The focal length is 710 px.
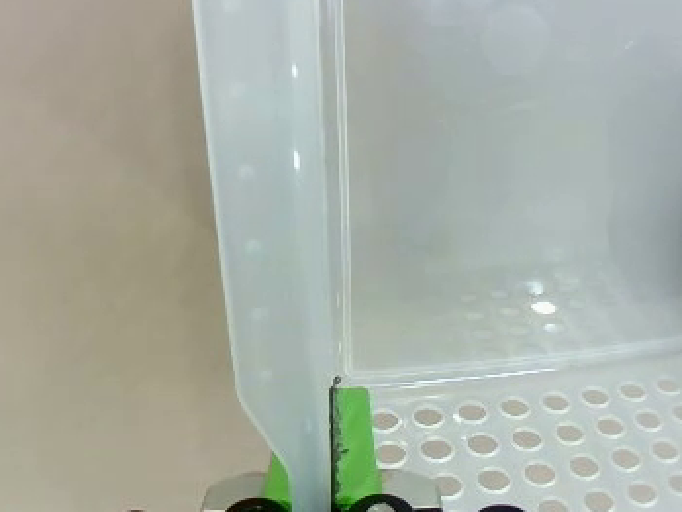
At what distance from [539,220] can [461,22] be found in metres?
0.06

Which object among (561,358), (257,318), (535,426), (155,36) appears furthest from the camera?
(561,358)

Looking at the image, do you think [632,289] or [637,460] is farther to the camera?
[632,289]

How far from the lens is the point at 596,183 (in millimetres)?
191

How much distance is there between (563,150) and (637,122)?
0.02 m

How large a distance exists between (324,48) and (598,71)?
73 millimetres

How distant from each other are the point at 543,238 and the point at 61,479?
0.612 feet

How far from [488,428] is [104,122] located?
133 millimetres

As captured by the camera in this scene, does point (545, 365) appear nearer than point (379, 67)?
No

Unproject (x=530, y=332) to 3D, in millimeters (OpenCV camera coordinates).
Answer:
(59, 24, 215)

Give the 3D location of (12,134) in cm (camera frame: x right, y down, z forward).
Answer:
(-8.9, -3.3, 17.7)

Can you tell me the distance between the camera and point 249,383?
0.11m

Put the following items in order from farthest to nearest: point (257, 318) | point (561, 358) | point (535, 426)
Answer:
point (561, 358), point (535, 426), point (257, 318)

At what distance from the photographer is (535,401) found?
205 mm

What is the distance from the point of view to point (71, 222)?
0.622 feet

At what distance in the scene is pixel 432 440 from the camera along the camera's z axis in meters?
0.19

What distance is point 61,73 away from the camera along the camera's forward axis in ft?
0.56

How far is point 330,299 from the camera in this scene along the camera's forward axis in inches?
7.84

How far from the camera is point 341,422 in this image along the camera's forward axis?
5.02 inches

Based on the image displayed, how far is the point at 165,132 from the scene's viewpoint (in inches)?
7.00

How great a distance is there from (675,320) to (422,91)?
4.51 inches

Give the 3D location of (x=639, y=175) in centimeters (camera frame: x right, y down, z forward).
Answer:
(8.6, -2.2, 19.1)
